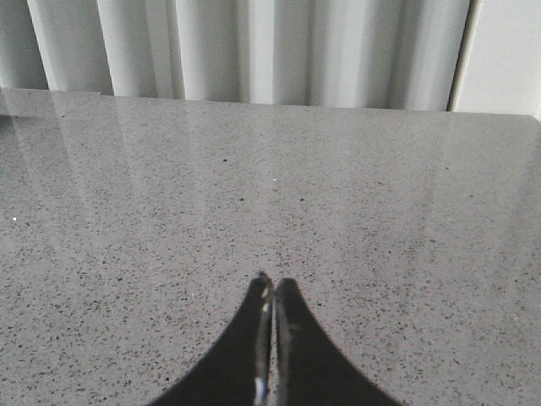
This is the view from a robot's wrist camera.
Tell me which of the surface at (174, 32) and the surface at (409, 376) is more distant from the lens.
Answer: It would be the surface at (174, 32).
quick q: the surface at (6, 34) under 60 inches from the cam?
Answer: Yes
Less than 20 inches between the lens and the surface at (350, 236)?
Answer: Yes
